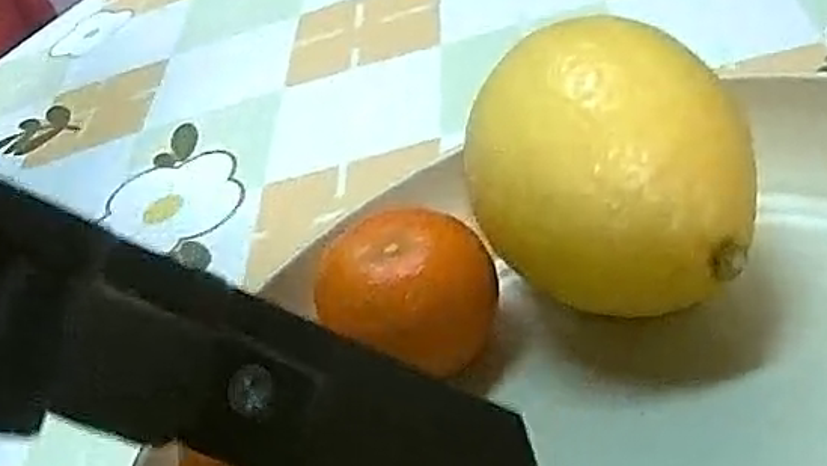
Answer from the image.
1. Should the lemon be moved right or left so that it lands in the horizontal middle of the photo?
left
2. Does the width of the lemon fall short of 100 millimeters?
yes
